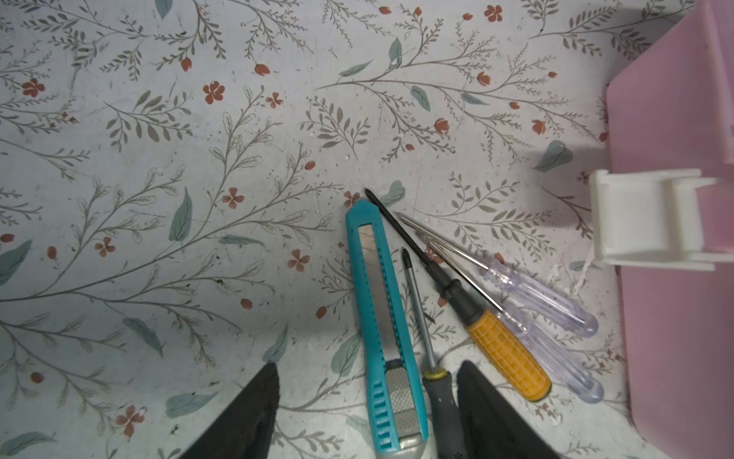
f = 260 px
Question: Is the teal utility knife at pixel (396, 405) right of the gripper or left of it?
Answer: Right, no doubt.

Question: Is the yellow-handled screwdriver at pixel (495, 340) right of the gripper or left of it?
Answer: Right, no doubt.

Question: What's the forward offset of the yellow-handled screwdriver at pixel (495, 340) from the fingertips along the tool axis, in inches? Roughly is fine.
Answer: The yellow-handled screwdriver at pixel (495, 340): 2 in.

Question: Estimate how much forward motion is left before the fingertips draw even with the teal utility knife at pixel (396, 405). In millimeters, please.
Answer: The teal utility knife at pixel (396, 405) is 31 mm ahead.

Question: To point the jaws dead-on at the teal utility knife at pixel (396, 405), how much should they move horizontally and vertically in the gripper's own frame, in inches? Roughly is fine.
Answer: In the tool frame, pointing the fingers straight at the teal utility knife at pixel (396, 405) calls for a shift of 1 in to the right and 3 in down.

